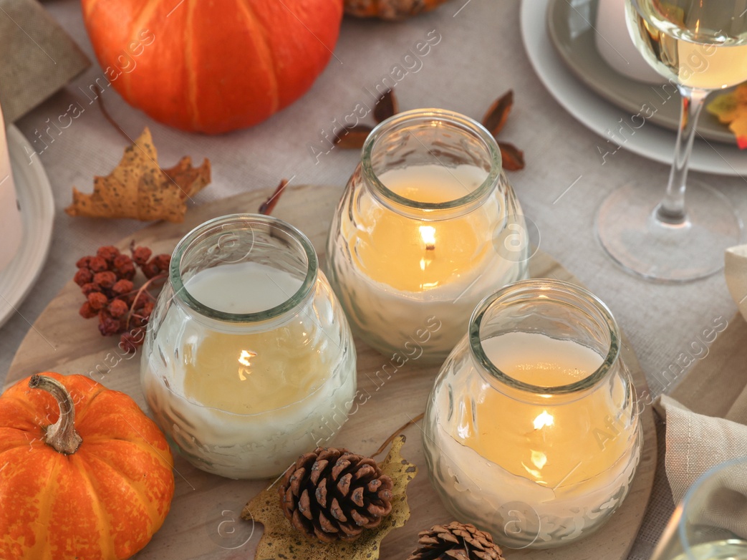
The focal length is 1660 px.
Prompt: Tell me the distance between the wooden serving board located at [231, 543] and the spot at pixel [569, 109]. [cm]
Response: 29.7 cm.

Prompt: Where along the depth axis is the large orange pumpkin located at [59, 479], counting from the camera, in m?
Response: 0.632 m.

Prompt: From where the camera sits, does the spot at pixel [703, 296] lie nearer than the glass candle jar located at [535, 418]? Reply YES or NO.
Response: NO.

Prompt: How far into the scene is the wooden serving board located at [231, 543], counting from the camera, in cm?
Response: 66.9 cm.

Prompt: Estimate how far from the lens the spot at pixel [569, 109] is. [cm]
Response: 82.5 cm.

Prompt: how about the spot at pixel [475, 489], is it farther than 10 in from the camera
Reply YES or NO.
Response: YES.

